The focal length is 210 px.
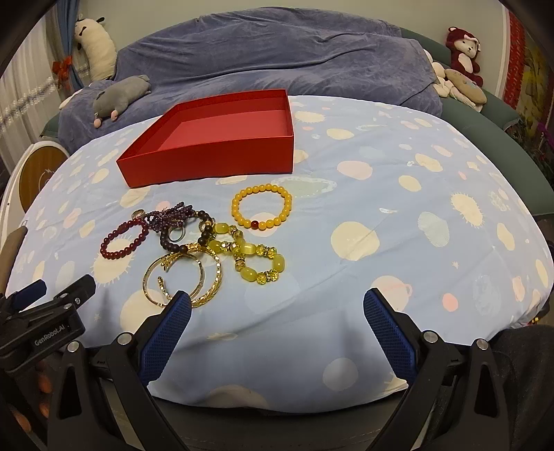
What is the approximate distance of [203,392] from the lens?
0.367ft

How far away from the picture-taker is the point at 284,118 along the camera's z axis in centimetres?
36.4

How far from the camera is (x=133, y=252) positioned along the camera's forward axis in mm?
190

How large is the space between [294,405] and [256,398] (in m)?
0.03

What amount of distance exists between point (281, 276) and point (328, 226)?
68mm

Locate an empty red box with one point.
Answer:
[215, 139]

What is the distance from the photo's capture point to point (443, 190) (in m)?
0.23

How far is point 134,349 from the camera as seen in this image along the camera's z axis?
0.198 ft

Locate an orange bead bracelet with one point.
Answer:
[261, 206]

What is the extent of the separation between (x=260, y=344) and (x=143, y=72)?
1.74 meters

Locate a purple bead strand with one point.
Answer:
[170,215]

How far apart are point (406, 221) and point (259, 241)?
0.510 feet

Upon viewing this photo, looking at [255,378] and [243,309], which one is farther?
[243,309]

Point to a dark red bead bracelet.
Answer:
(123, 239)

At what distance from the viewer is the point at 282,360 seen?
0.419 feet

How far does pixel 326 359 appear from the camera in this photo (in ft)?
0.41

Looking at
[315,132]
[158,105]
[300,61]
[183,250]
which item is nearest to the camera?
[183,250]

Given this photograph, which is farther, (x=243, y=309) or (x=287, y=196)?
(x=287, y=196)

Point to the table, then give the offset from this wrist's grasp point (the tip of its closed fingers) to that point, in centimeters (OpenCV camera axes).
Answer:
[416,208], offset (15.8, -6.5, 8.1)

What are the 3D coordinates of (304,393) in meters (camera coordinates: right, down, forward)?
(0.018, 0.106, 0.112)

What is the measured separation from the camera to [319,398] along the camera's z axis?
0.11 metres

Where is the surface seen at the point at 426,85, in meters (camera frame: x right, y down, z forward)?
(0.854, -0.852, 0.791)

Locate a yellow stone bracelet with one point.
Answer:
[256,257]
